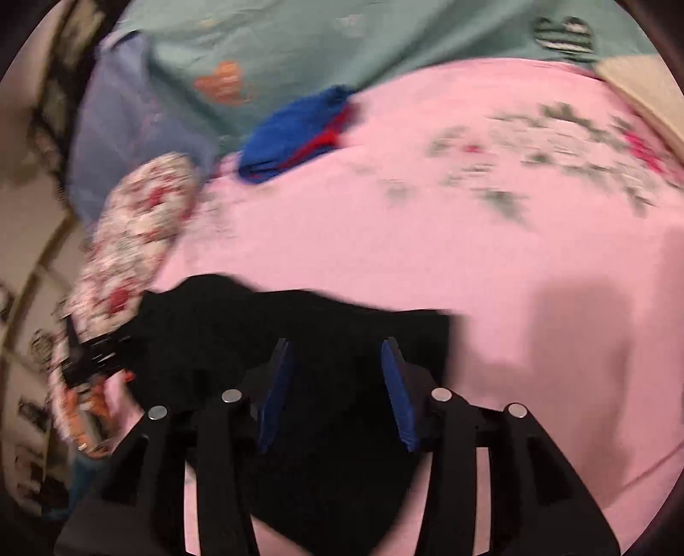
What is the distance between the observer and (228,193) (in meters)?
0.480

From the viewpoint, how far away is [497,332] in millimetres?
144

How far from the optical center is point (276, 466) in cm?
15.2

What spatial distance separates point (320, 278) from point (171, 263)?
441mm

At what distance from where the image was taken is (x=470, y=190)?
0.215 m

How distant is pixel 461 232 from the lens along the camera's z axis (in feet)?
0.655

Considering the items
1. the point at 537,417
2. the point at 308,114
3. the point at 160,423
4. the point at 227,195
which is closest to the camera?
the point at 160,423

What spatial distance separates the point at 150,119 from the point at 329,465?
91.3 cm

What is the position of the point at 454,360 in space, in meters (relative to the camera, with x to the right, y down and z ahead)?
(0.073, 0.052, 0.150)

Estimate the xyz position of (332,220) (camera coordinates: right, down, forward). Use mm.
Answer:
(-7, -66, 290)

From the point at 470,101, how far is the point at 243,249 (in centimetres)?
38.4

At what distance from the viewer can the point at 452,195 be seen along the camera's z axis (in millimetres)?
223

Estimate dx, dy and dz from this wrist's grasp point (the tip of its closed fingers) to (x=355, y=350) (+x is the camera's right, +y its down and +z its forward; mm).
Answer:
(10, 14, 51)

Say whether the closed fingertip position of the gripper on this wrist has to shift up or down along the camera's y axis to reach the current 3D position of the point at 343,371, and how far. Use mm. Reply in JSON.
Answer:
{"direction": "down", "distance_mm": 28}

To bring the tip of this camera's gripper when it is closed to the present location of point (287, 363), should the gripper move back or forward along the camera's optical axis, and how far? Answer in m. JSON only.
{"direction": "back", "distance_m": 0.025}

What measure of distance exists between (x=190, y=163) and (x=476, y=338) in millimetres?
761

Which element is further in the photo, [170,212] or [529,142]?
[170,212]

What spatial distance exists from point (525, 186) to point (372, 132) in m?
0.228

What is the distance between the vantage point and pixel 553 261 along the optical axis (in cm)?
14.5

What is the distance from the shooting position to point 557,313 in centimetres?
12.7

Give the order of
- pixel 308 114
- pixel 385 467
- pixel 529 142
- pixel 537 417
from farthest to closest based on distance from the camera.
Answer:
pixel 308 114 > pixel 529 142 > pixel 385 467 > pixel 537 417

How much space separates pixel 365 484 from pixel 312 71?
24.36 inches

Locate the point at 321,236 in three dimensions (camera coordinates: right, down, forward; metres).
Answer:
(-0.019, -0.047, 0.285)

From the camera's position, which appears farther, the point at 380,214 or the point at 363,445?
the point at 380,214

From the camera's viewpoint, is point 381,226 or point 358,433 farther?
point 381,226

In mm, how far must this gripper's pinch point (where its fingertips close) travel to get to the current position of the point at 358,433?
64

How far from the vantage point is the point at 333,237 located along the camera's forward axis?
0.274m
